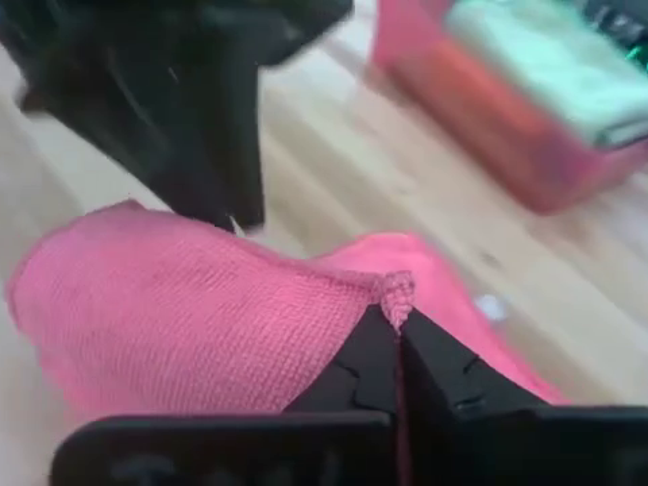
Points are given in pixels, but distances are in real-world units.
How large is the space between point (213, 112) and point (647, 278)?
0.326 meters

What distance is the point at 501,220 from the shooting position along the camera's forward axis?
0.319 metres

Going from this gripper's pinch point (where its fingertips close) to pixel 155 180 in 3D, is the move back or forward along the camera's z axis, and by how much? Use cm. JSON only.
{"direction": "forward", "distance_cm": 4.1}

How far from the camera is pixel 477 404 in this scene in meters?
0.060

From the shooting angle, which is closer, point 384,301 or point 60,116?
point 384,301

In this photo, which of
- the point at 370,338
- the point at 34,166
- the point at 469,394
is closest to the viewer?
the point at 469,394

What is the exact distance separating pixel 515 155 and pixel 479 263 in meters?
0.105

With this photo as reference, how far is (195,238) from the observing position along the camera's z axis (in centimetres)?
13.9

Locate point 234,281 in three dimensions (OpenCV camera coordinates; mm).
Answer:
(-24, 11, 122)

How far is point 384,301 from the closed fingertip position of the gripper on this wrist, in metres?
0.009

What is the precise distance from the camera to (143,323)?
12.0 cm

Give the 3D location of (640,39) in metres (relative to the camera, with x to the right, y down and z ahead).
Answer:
(1.799, -1.156, 2.391)

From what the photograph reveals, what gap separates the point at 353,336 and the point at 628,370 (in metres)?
0.251

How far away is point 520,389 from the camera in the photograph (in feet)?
0.208

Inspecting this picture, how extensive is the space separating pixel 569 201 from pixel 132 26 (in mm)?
318

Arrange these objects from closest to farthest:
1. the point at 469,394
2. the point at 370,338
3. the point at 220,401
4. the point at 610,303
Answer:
the point at 469,394, the point at 370,338, the point at 220,401, the point at 610,303

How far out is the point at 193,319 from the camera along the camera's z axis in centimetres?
11.5

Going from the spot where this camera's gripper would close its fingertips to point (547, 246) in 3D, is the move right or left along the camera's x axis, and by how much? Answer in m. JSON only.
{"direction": "right", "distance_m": 0.146}

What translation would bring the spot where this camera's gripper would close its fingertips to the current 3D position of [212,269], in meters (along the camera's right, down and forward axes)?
(-0.047, -0.012, 0.018)

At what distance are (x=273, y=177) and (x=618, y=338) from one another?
245mm

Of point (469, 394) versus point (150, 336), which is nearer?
point (469, 394)

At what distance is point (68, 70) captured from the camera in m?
0.126

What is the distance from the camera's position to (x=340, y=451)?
0.116 ft

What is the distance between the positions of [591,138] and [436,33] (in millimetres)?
156

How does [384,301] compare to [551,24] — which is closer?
[384,301]

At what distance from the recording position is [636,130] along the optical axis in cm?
31.1

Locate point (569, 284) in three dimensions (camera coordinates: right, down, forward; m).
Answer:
(0.167, 0.028, 0.290)
